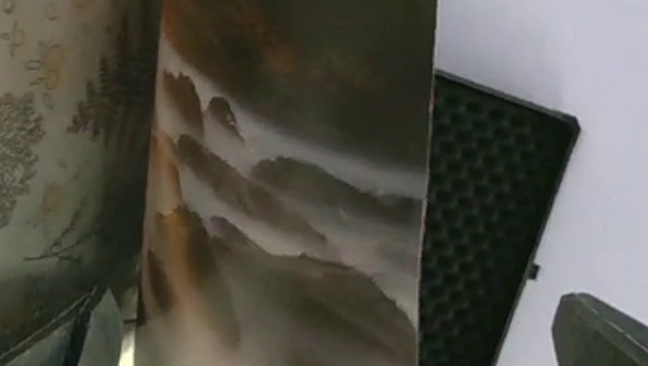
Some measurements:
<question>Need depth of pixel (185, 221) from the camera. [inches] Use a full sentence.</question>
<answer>From the lens, pixel (185, 221) is about 8.6 inches away.</answer>
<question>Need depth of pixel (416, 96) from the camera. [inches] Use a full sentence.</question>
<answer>From the lens, pixel (416, 96) is about 6.9 inches away.</answer>
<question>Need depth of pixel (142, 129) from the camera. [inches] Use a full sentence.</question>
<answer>From the lens, pixel (142, 129) is about 14.6 inches away.</answer>
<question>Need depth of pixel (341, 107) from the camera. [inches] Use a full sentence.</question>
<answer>From the lens, pixel (341, 107) is about 7.2 inches away.</answer>
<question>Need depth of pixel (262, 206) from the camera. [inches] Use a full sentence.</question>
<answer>From the lens, pixel (262, 206) is about 8.0 inches away.</answer>
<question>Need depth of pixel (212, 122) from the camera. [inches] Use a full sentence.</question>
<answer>From the lens, pixel (212, 122) is about 8.0 inches away.</answer>
